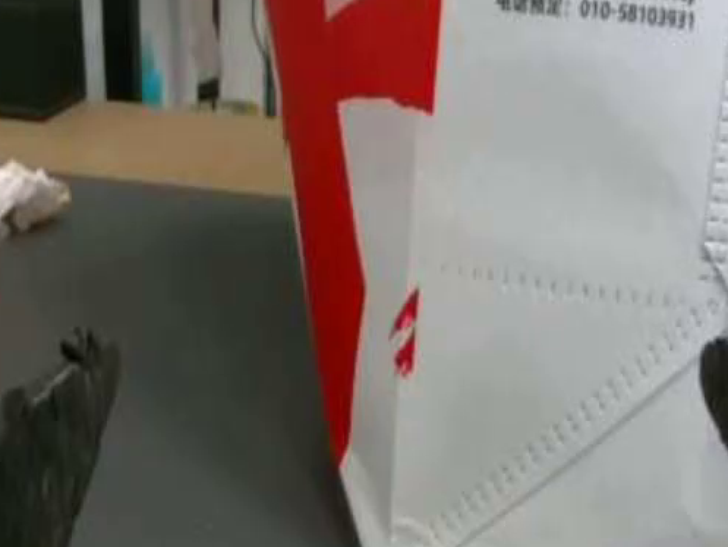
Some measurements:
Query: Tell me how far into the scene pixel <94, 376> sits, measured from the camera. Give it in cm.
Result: 12.0 cm.
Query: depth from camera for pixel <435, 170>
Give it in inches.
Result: The depth is 9.0 in.
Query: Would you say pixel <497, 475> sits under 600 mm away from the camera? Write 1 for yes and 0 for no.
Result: 1
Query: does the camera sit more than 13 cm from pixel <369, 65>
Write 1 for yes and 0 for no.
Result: 1
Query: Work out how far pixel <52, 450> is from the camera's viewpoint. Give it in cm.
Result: Maybe 10.5 cm.
